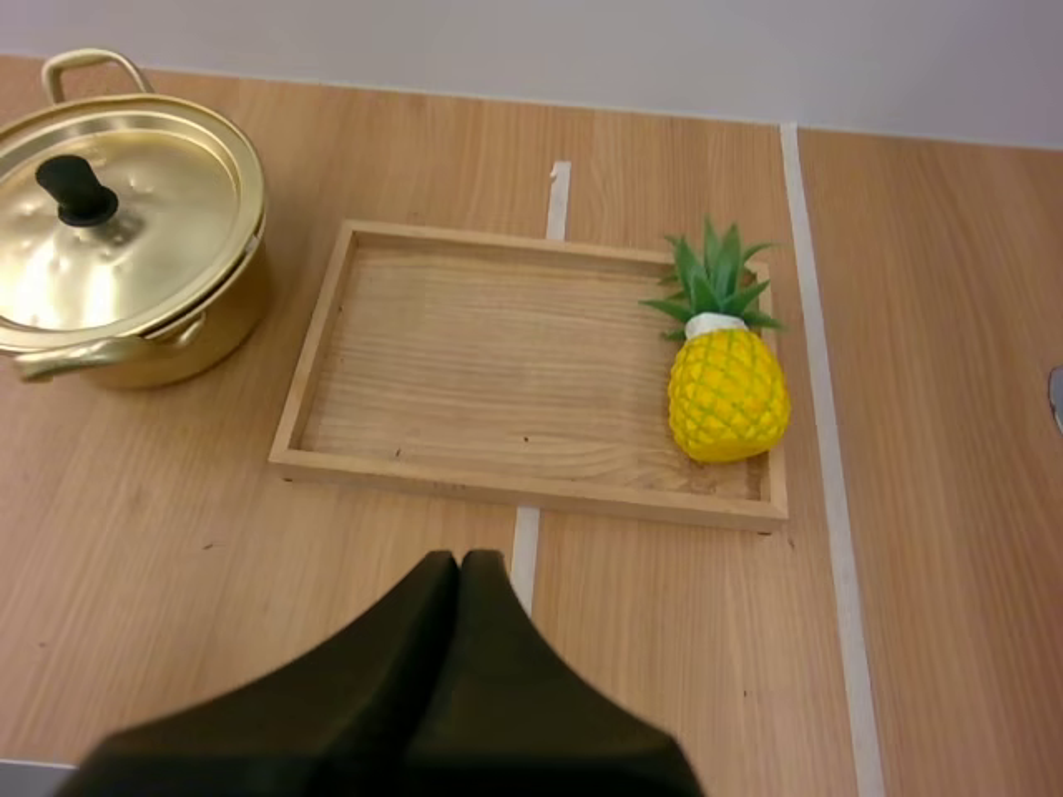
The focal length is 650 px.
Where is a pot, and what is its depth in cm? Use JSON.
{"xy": [135, 273], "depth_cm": 31.1}
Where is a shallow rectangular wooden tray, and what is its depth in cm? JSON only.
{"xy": [477, 366], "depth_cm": 36.7}
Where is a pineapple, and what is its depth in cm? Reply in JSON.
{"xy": [728, 399], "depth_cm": 30.0}
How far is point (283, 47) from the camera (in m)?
0.453
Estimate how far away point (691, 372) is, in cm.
31.5
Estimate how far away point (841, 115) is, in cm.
46.1
